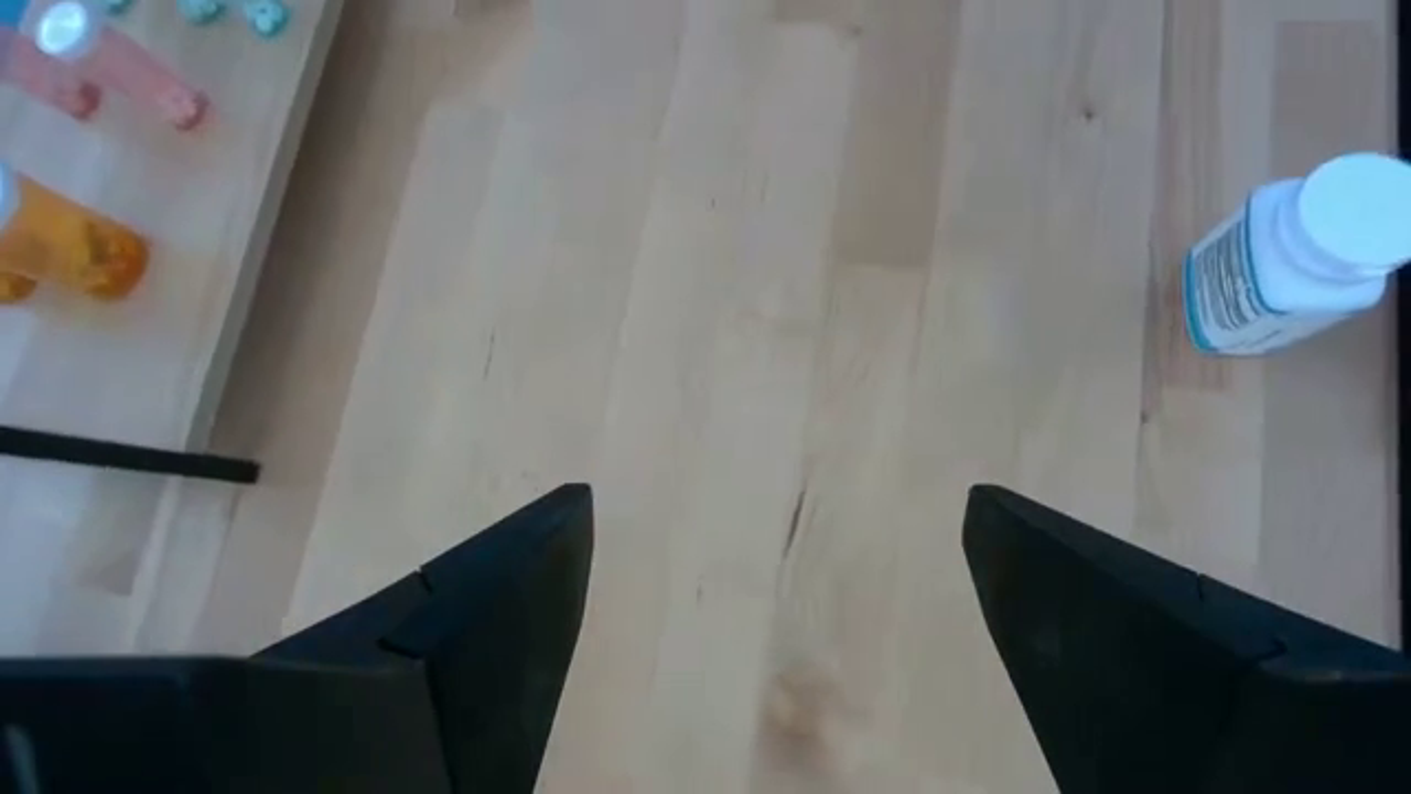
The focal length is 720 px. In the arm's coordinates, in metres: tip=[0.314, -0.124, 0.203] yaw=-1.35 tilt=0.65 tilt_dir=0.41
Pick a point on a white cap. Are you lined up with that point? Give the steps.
White cap: pixel (1354, 195)
Where the gripper would land if it went straight down: (804, 586)
Offset right in the image: about 0.181 m
Offset up in the image: about 0.116 m
Image right, in the arm's axes = (cos(yaw), sin(yaw)) = (cos(-1.35), sin(-1.35)) = (0.219, -0.976)
Image up, in the arm's axes = (-sin(yaw), cos(yaw)) = (0.976, 0.219)
Move = offset right * image right + offset up * image up = 0.181 * (0.219, -0.976) + 0.116 * (0.976, 0.219) = (0.153, -0.151) m
Target = tip + move = (0.314, -0.124) + (0.153, -0.151) = (0.467, -0.275) m
Length of the move = sqrt(0.153^2 + (-0.151)^2) = 0.215 m
Lined up (within 0.02 m)? 0.215 >= 0.02, so no
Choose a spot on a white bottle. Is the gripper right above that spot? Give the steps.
White bottle: pixel (1290, 265)
Where the gripper would land if it went straight down: (804, 586)
Offset right in the image: about 0.168 m
Offset up in the image: about 0.101 m
Image right, in the arm's axes = (cos(yaw), sin(yaw)) = (cos(-1.35), sin(-1.35)) = (0.219, -0.976)
Image up, in the arm's axes = (-sin(yaw), cos(yaw)) = (0.976, 0.219)
Move = offset right * image right + offset up * image up = 0.168 * (0.219, -0.976) + 0.101 * (0.976, 0.219) = (0.135, -0.142) m
Target = tip + move = (0.314, -0.124) + (0.135, -0.142) = (0.449, -0.266) m
Length of the move = sqrt(0.135^2 + (-0.142)^2) = 0.196 m
Lined up (within 0.02 m)? 0.196 >= 0.02, so no
